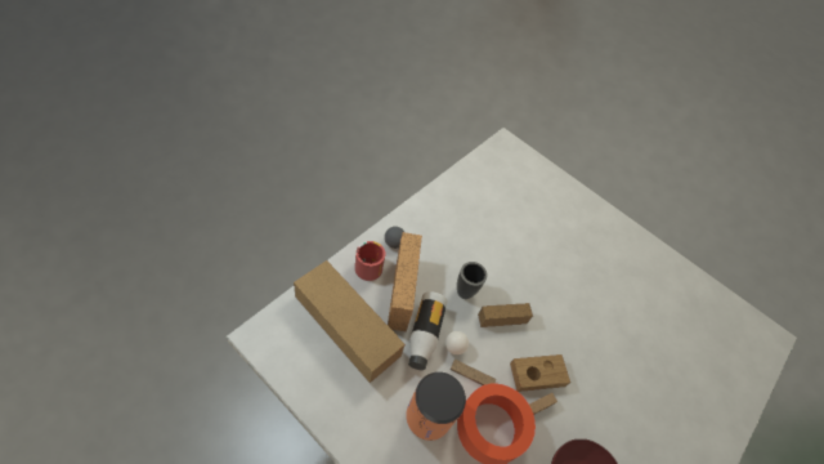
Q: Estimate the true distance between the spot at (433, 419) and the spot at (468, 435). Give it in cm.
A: 9 centimetres
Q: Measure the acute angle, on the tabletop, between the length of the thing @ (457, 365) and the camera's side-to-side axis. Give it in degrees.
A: 24°
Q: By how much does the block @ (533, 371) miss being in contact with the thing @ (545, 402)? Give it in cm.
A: 1 centimetre
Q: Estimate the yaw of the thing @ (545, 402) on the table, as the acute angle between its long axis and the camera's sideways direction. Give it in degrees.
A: 26°
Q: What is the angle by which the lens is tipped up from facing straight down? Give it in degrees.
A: 35°
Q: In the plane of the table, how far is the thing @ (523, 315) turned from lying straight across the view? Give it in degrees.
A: 8°
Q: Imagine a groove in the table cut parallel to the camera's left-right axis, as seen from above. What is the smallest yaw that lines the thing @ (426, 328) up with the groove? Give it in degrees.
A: 75°
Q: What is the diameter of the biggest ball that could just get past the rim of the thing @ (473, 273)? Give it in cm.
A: 4 centimetres
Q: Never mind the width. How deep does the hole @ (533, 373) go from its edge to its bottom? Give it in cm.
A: 2 centimetres
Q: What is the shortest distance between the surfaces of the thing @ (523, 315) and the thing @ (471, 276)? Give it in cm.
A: 3 centimetres
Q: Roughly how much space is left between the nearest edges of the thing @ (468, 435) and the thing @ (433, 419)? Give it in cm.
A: 1 centimetre
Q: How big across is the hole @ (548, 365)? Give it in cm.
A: 2 centimetres
